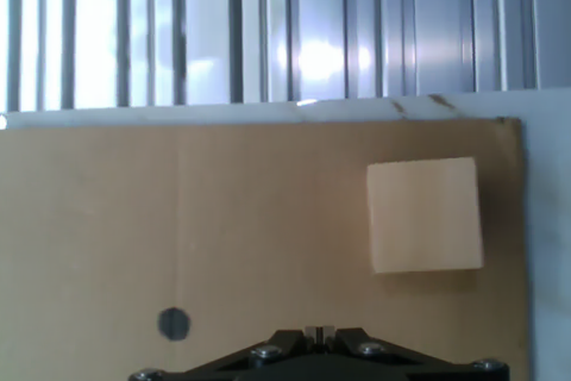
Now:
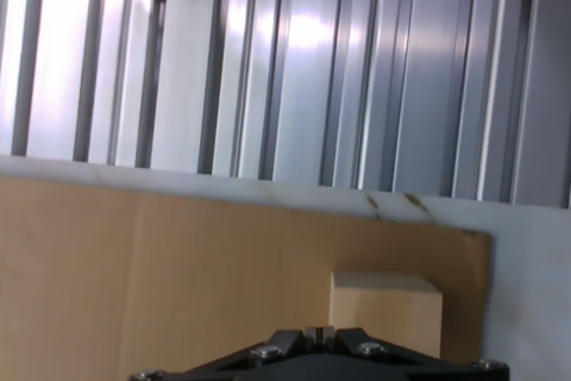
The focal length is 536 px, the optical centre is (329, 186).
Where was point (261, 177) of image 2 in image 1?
[289, 99]
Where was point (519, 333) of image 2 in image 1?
[564, 216]
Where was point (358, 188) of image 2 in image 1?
[383, 96]
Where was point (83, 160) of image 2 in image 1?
[125, 105]
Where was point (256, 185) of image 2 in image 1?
[286, 106]
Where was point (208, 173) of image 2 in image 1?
[240, 101]
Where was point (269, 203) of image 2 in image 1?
[300, 121]
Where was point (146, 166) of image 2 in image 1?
[183, 103]
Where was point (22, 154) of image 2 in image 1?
[70, 107]
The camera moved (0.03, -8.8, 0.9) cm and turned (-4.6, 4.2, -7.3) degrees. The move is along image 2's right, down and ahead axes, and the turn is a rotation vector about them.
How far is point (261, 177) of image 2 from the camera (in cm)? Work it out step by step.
Same point in image 1: (289, 99)
Lens distortion: small
Corrected for the turn = (289, 99) rotated by (4.6, -4.2, 7.3) degrees = (263, 46)
Parallax in y = 46 - 177 = -131 px
Pixels from centre = 46 - 186 = -140 px
Depth = (focal length * move down - pixels from centre * move ahead) / parallax = (536 * (-8.8) - (-140) * 0.9) / (-131) = (-4716.8 - (-126)) / (-131) = -4590.8 / (-131) = 35.0 cm
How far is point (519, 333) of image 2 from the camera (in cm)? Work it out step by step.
Same point in image 1: (564, 216)
Lens distortion: small
Corrected for the turn = (564, 216) rotated by (4.6, -4.2, 7.3) degrees = (515, 199)
Parallax in y = 199 - 333 = -134 px
Pixels from centre = 199 - 186 = 13 px
Depth = (focal length * move down - pixels from centre * move ahead) / parallax = (536 * (-8.8) - 13 * 0.9) / (-134) = (-4716.8 - 11.7) / (-134) = -4728.5 / (-134) = 35.3 cm
